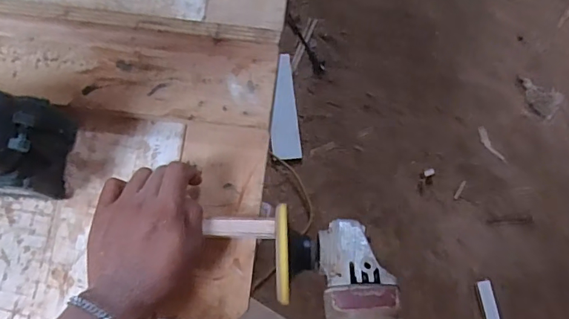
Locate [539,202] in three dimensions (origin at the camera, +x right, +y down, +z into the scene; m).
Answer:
(0.691, 0.117, 1.280)

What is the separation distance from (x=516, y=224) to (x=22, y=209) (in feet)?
3.916

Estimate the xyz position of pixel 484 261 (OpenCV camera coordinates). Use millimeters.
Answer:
(516, 263, 1220)

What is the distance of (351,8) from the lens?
1396 mm

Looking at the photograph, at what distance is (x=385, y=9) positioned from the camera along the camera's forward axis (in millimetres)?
1395

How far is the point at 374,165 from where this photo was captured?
1319 mm

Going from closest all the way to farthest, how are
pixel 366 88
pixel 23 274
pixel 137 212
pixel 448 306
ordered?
pixel 137 212, pixel 23 274, pixel 448 306, pixel 366 88

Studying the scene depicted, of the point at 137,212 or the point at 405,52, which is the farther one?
the point at 405,52

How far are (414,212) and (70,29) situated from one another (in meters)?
1.027

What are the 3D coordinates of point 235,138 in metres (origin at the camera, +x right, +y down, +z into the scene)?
(-0.051, -0.022, 0.487)

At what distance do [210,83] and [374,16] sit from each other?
1.037 meters

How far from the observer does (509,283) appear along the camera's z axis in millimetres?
1193

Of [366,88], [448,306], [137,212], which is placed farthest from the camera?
[366,88]

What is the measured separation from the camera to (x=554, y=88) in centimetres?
131.9

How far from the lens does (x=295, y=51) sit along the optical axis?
1358 millimetres

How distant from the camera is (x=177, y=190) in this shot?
0.418 meters

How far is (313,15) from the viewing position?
1.393 m

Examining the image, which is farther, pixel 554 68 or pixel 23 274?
pixel 554 68

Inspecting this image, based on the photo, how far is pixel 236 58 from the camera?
486 millimetres

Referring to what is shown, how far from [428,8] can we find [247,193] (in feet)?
3.670

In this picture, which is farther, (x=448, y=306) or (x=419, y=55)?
(x=419, y=55)

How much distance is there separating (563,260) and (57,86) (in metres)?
1.267

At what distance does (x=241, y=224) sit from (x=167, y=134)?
12.7cm
